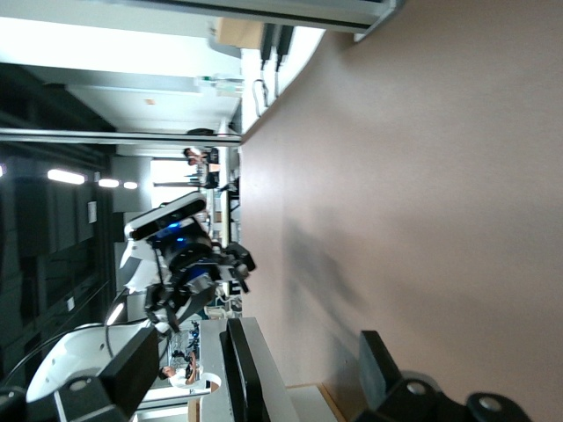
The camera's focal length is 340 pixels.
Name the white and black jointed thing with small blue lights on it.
A robot arm
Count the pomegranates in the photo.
There are no pomegranates in the photo.
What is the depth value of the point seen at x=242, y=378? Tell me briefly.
Close to 279mm.
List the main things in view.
Robot arm, tabletop, people, ceiling lights, metal frame, black gripper parts
